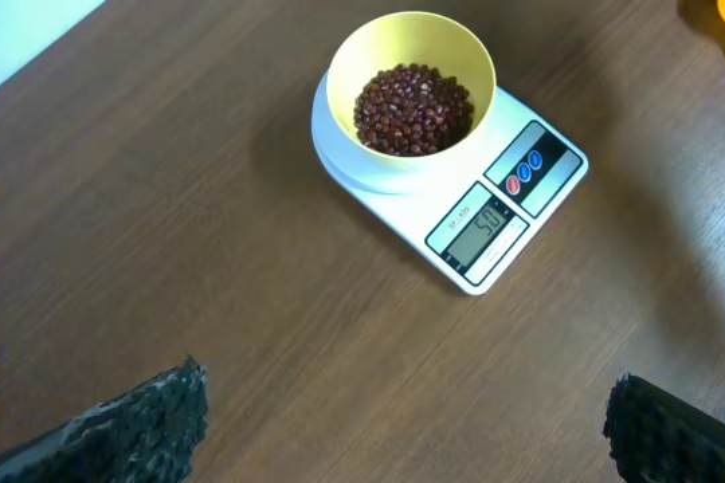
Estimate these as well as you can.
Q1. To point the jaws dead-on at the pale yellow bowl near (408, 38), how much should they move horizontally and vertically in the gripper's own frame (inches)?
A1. Left 0.2 inches; up 2.6 inches.

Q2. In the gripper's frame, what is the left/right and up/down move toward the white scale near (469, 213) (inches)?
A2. Right 1.7 inches; down 2.4 inches.

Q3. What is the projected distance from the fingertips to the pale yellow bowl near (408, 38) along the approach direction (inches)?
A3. Around 11.9 inches.

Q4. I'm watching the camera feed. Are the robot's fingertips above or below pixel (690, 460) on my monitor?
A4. Above.

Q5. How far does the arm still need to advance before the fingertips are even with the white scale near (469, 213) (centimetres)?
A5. Around 25.1 centimetres.

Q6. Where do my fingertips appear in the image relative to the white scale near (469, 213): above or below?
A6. Below.

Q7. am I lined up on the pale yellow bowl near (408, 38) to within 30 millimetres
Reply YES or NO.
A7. NO.

